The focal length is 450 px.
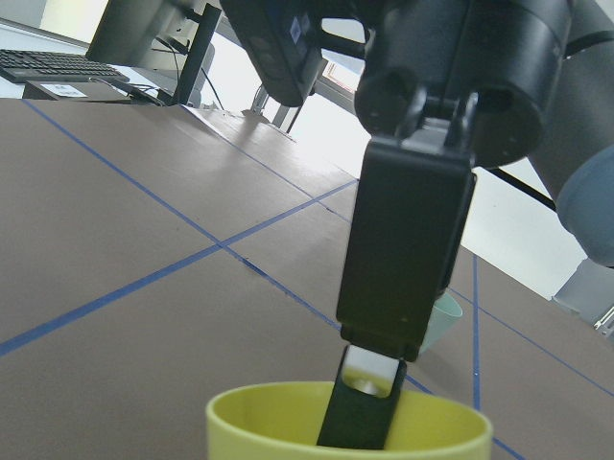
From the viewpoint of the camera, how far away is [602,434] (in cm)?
70.0

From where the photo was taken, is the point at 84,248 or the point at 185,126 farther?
the point at 185,126

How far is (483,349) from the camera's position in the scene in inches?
29.36

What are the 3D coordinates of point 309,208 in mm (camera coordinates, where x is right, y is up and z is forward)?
(5, 48, 906)

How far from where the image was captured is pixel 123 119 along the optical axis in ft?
2.66

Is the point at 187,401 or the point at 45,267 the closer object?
the point at 187,401

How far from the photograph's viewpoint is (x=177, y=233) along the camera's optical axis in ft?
1.90

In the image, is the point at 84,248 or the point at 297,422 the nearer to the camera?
the point at 297,422

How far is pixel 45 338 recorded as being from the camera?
35.3 centimetres

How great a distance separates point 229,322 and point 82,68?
98.9 centimetres

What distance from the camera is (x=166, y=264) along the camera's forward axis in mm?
515

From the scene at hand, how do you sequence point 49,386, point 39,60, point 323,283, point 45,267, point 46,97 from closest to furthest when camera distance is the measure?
point 49,386 → point 45,267 → point 323,283 → point 46,97 → point 39,60

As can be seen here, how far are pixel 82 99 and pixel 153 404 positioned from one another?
747 mm

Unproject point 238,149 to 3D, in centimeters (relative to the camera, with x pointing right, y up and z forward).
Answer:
(-15.4, 18.6, 100.1)

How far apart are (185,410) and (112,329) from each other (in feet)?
0.33

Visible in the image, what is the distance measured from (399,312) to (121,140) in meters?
0.70

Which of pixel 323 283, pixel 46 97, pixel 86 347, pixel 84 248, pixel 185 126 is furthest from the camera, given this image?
pixel 185 126

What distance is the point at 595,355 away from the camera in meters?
1.02

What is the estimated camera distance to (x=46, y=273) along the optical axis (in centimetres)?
41.1

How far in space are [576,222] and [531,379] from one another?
22.51 inches

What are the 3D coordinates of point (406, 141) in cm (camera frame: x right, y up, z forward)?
(3.0, 2.7, 13.3)

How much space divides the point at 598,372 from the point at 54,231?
3.411 feet

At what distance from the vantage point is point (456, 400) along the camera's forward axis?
574mm
